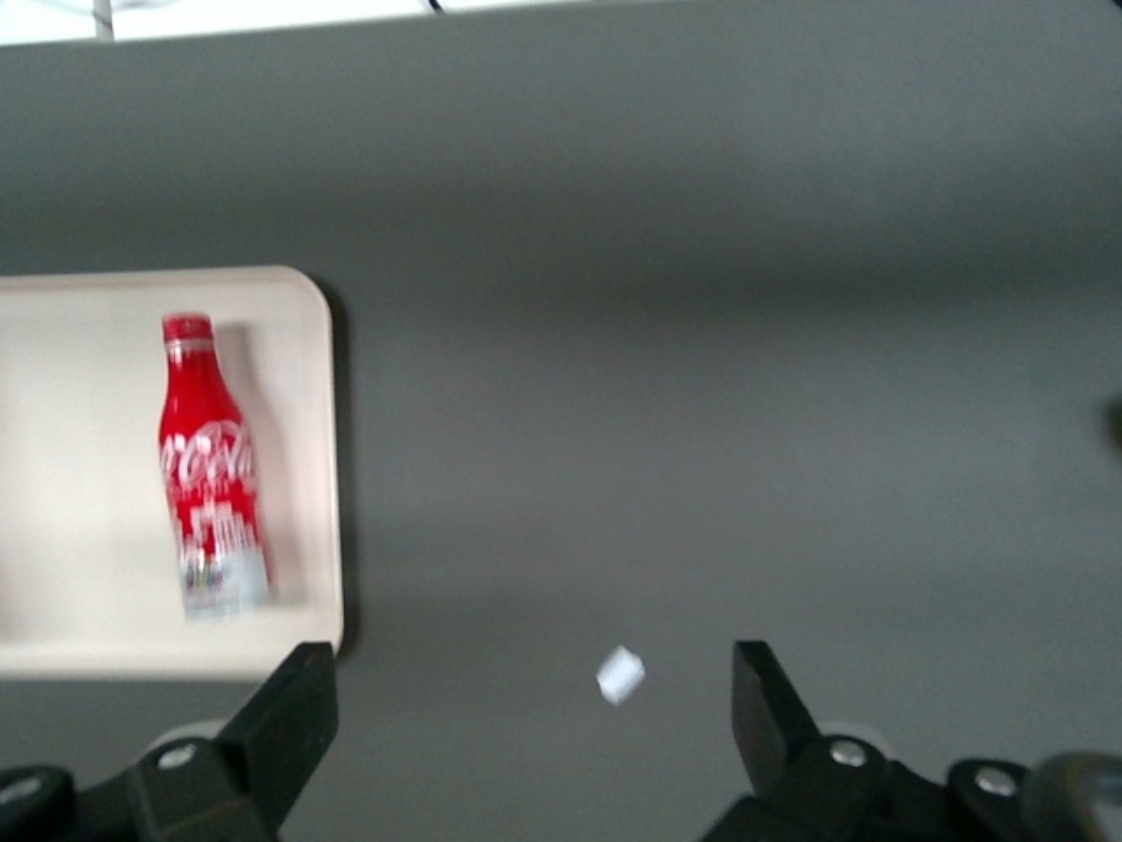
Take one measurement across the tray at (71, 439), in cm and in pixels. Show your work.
True span ≈ 27.7 cm
Edges: (172, 272), (172, 677)
Apparent span = 677 - 272 = 405 px
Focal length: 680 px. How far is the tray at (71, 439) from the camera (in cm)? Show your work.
Depth = focal length * true span / apparent span = 680 * 27.7 / 405 = 46.5 cm
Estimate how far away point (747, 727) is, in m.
0.12
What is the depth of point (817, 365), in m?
0.43
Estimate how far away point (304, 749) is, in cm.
12.4
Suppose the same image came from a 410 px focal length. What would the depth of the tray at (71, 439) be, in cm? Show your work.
Depth = focal length * true span / apparent span = 410 * 27.7 / 405 = 28.0 cm
